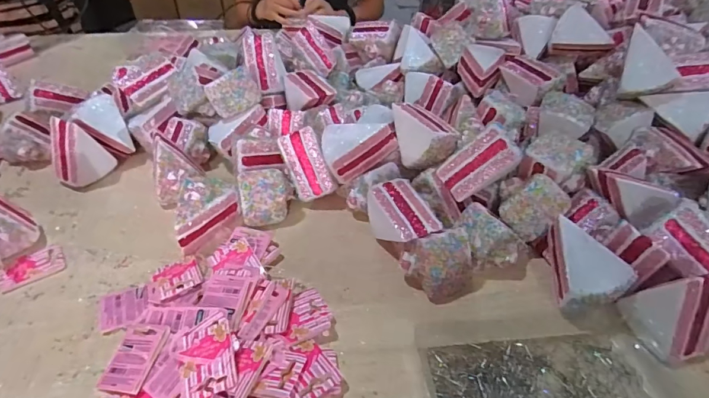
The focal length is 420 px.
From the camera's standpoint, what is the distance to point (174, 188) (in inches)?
21.06

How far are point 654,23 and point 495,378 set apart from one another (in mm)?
586

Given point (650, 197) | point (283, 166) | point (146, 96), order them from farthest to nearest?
point (146, 96)
point (283, 166)
point (650, 197)

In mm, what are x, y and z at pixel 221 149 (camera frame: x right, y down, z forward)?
(-188, -70, 594)

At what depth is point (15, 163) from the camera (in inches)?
24.71

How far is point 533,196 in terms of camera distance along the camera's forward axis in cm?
47.5

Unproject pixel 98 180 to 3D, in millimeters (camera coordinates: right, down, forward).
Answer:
(-367, -26, 601)

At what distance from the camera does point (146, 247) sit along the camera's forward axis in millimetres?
504

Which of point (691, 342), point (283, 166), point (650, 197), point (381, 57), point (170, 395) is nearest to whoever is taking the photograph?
point (170, 395)

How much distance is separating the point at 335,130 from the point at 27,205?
1.385ft

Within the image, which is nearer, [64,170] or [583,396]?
[583,396]

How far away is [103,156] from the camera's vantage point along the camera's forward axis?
1.967ft

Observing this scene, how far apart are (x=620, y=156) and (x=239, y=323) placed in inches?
20.11

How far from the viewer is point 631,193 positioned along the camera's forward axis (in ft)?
1.577

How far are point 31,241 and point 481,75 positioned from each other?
64.3cm

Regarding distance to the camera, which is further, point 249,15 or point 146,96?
point 249,15

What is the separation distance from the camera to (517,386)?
1.197 ft

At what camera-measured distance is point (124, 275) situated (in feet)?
1.534

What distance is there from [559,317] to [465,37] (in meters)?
0.491

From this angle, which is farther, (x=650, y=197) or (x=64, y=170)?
(x=64, y=170)

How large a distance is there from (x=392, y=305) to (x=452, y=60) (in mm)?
479

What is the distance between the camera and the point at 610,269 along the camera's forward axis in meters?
0.395

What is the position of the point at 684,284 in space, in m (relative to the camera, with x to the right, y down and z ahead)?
(0.281, 0.073, 0.357)
